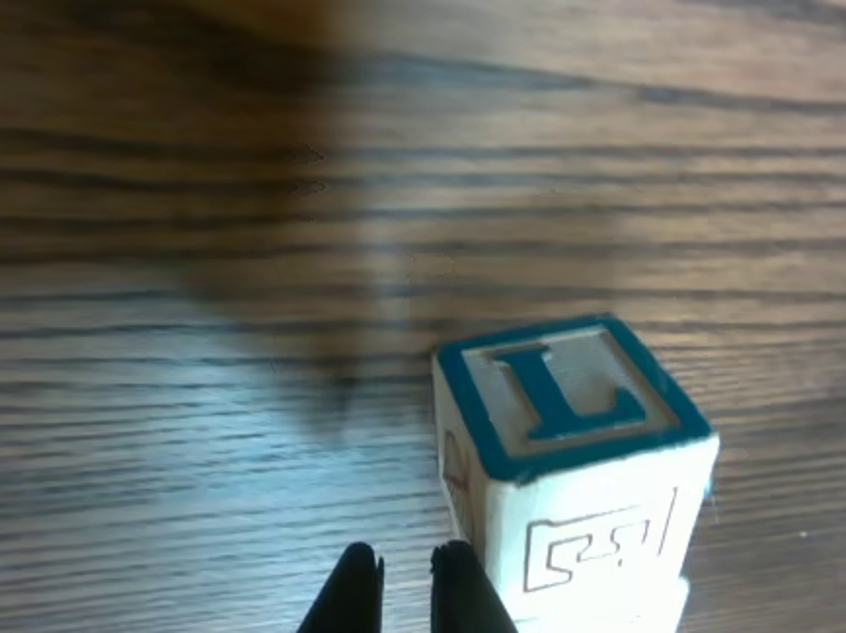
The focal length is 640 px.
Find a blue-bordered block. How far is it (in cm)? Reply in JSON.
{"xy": [579, 445], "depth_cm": 7.8}
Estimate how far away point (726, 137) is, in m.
0.086
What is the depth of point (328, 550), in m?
0.120
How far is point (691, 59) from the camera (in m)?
0.079
